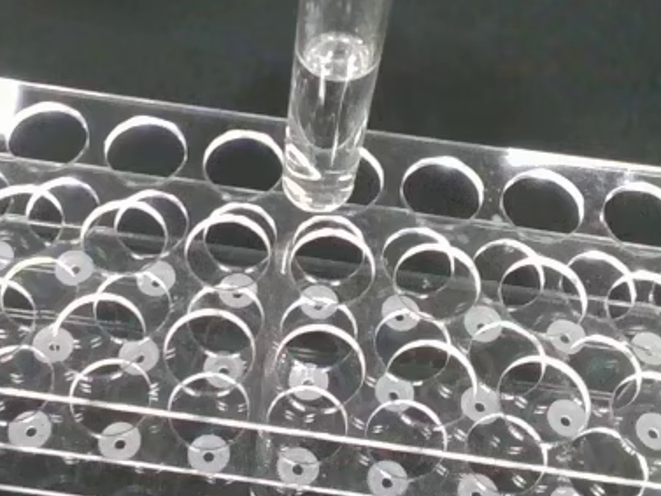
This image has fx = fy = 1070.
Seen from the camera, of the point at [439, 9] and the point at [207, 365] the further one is the point at [439, 9].
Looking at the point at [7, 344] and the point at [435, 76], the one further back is the point at [435, 76].
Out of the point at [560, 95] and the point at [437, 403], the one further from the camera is the point at [560, 95].
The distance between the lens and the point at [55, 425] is 0.284m.
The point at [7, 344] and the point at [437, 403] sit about 0.118m from each other.
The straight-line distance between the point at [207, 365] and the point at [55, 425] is 0.043m.
